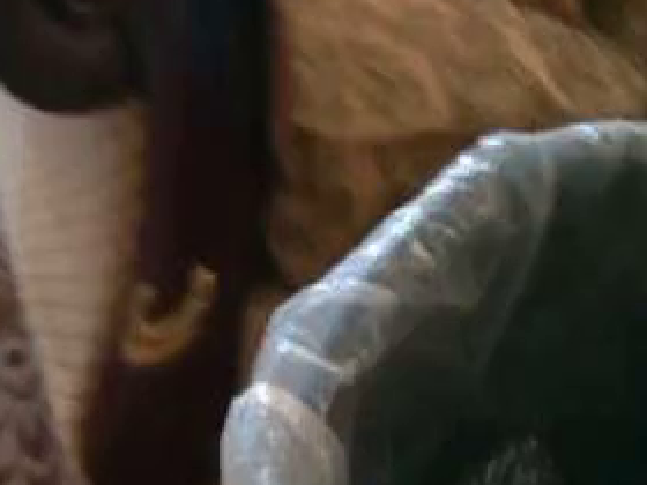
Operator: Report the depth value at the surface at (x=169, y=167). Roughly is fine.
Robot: 0.71 metres, roughly.
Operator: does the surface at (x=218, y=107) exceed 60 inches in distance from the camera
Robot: Nope
